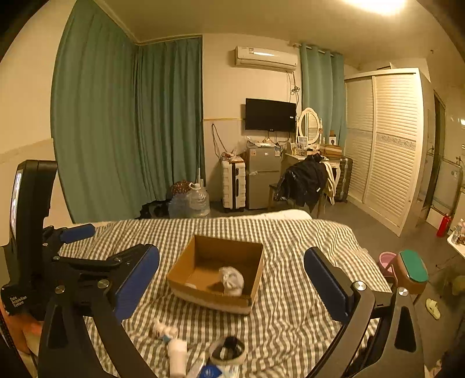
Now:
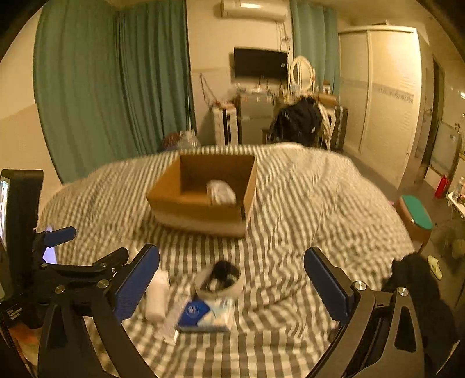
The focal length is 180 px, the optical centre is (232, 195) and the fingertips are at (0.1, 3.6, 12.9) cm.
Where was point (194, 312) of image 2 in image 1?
[209, 374]
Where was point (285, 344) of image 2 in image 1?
out of view
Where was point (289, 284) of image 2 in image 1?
[281, 354]
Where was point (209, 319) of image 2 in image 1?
out of view
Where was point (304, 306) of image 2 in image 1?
[292, 369]
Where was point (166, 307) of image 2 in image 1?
[185, 367]
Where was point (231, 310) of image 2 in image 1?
[237, 373]
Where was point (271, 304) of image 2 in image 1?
[266, 369]
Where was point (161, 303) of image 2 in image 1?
[182, 366]
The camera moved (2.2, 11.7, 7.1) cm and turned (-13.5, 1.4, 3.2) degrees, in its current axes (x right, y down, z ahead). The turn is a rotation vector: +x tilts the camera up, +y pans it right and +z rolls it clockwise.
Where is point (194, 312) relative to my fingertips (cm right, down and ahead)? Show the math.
Same point in image 1: (209, 374)
Lens distortion: too large to triangulate
Depth ≈ 20.5 cm
Right of the camera ≈ -5.2 cm
Down from the camera ≈ 16.0 cm
From the fingertips = (right, down, depth) − fingertips = (-5.2, 16.0, 20.5) − (0.1, 3.6, 12.9) = (-5.3, 12.4, 7.6) cm
If I closed now, would that point be between the fingertips? no
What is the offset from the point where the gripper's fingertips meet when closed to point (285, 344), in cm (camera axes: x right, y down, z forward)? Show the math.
Same point in image 1: out of view, so can't triangulate
Depth ≈ 14.5 cm
Right of the camera ≈ 6.1 cm
Down from the camera ≈ 17.1 cm
From the fingertips = (right, down, depth) − fingertips = (6.1, 17.1, 14.5) − (0.1, 3.6, 12.9) = (6.0, 13.5, 1.6) cm
If I closed now, would that point be between the fingertips? no
